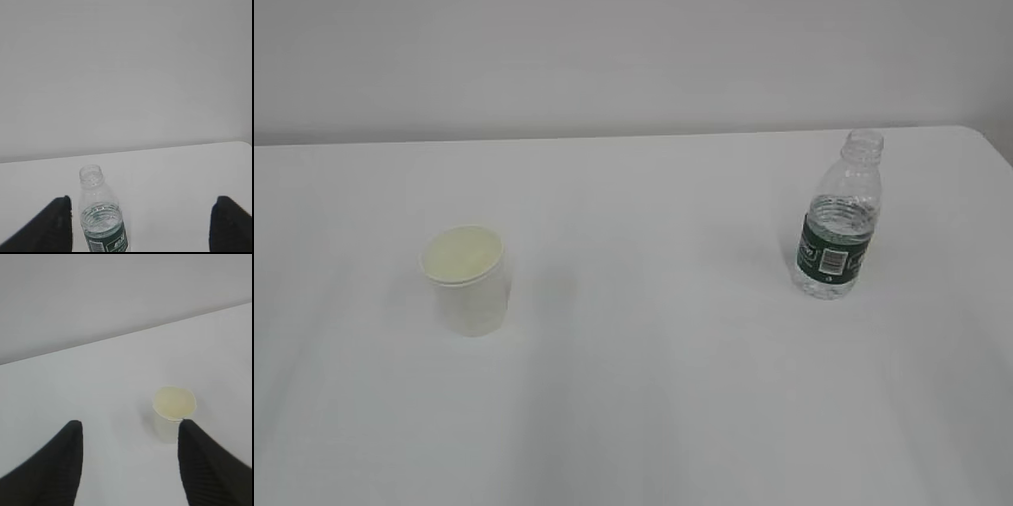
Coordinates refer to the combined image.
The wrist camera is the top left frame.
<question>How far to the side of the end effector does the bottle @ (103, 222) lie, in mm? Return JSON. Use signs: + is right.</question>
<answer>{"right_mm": -44}</answer>
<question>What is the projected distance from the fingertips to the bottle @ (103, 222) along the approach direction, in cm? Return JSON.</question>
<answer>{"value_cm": 24.8}</answer>
